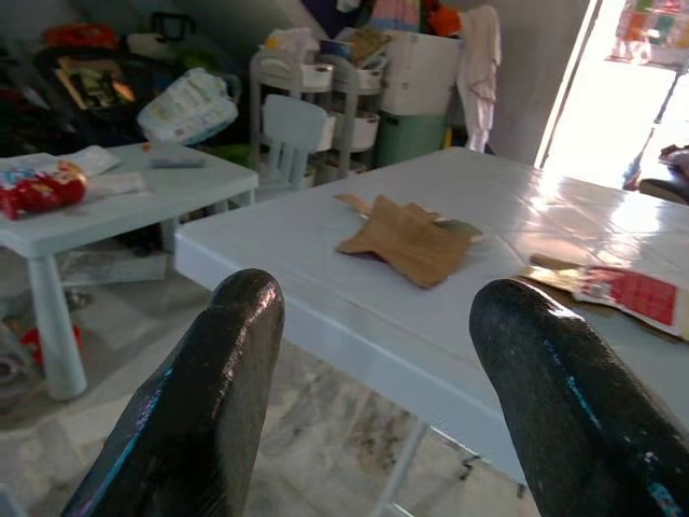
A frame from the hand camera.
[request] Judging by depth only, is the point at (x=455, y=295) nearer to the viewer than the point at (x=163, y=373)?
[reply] no
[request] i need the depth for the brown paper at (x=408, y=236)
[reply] 44.6 cm
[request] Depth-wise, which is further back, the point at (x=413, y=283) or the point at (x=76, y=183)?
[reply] the point at (x=76, y=183)
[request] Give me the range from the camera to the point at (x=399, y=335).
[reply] 33.3 cm
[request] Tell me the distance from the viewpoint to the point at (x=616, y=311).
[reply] 39.9 cm
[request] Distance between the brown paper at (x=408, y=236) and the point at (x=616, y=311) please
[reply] 20.3 cm
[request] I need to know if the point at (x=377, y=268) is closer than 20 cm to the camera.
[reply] no
